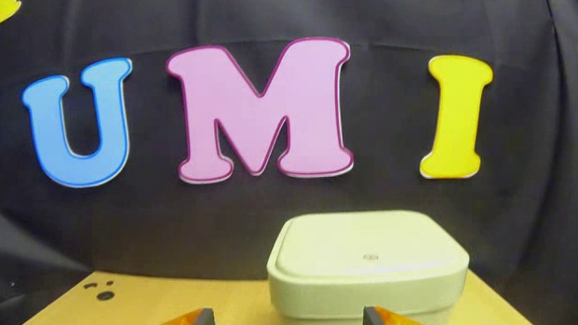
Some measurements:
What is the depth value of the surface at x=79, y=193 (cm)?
The depth is 61.2cm.
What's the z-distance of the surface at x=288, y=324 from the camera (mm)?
252mm.
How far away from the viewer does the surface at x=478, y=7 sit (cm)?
It's 47.8cm away.
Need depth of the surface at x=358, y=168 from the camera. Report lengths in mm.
About 596mm from the camera.
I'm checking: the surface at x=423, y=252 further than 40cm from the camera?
No.
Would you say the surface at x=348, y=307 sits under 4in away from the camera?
No.
